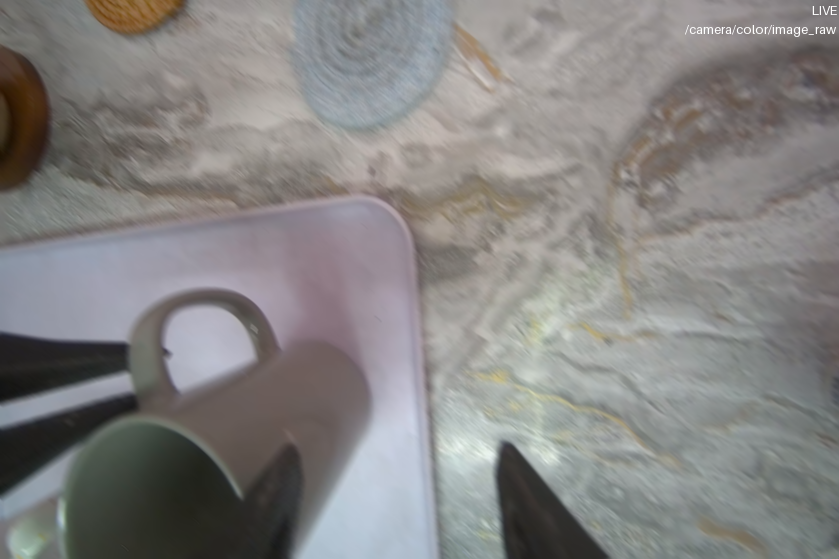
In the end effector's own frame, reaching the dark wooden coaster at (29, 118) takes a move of 0.284 m left, 0.082 m up and 0.210 m forward.
